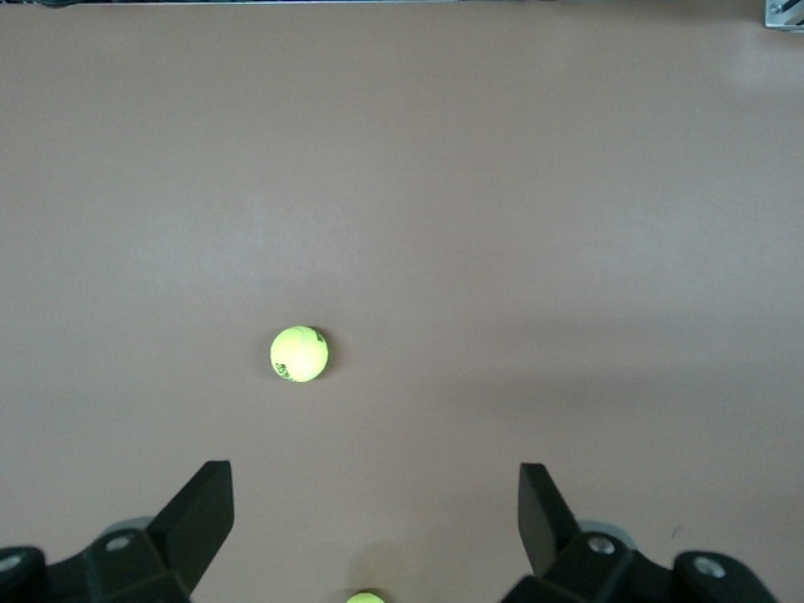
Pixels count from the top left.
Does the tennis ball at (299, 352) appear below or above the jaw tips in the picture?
The tennis ball at (299, 352) appears above the jaw tips in the picture.
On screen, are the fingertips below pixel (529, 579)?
No.
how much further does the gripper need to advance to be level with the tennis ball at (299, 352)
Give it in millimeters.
It's 403 millimeters.
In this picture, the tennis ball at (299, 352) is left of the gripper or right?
Pretty sure it's left.
